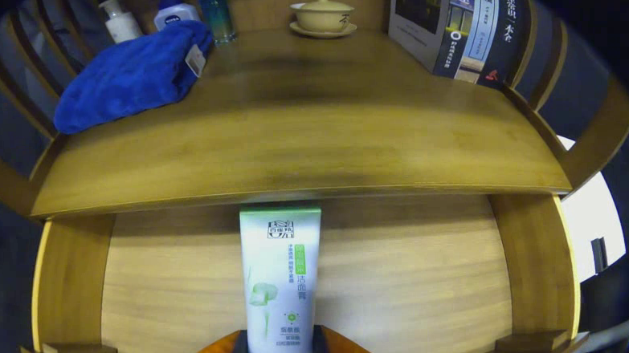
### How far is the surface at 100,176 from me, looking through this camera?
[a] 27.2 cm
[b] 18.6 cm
[b] 18.6 cm

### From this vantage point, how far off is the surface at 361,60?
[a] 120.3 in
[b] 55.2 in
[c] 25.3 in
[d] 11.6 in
[d] 11.6 in

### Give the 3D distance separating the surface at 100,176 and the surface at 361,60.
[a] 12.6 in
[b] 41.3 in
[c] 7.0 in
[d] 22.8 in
[a] 12.6 in

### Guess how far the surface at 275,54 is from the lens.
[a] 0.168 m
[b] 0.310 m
[b] 0.310 m

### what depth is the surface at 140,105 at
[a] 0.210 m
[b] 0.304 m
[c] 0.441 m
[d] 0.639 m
[a] 0.210 m

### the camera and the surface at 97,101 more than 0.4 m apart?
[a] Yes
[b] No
[b] No

